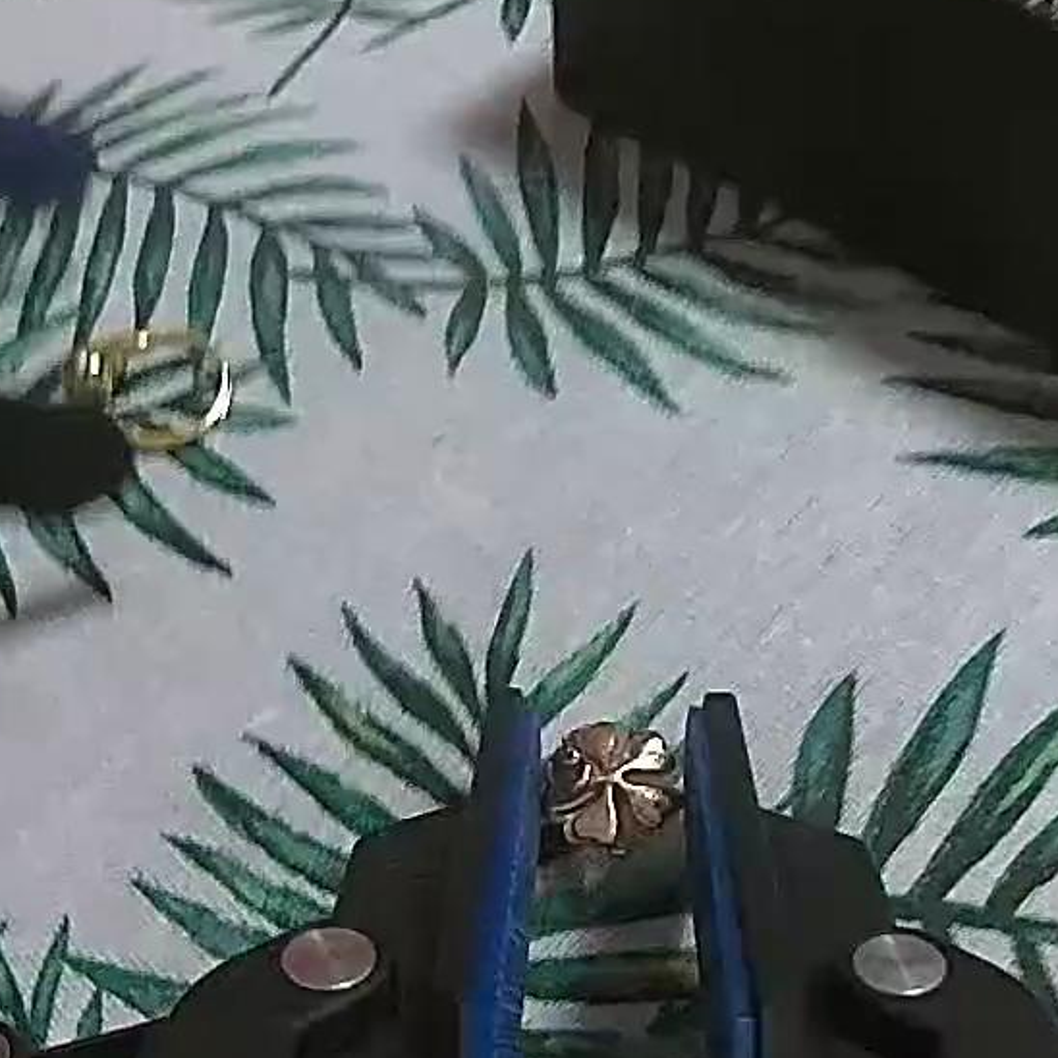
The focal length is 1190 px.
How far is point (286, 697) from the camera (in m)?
0.143
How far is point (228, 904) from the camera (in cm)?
12.5
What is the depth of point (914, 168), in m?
0.177
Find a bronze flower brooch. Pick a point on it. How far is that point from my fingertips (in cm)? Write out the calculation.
Where the fingertips would meet: at (622, 768), depth ≈ 12.9 cm
Bronze flower brooch: at (614, 784), depth ≈ 12.8 cm
Ahead = object depth - fingertip depth = 12.8 - 12.9 = -0.1 cm
Right of the fingertips ≈ -0.1 cm
Down from the fingertips ≈ 0.2 cm
Straight-line distance = sqrt(ahead^2 + right^2 + down^2) = sqrt((-0.1)^2 + (-0.1)^2 + 0.2^2) = 0.2 cm
